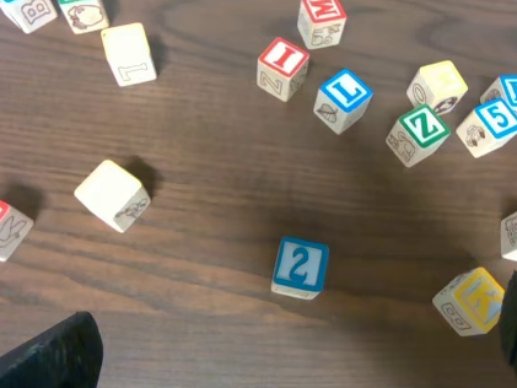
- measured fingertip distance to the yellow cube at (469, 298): 7 in
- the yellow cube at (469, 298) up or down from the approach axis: down
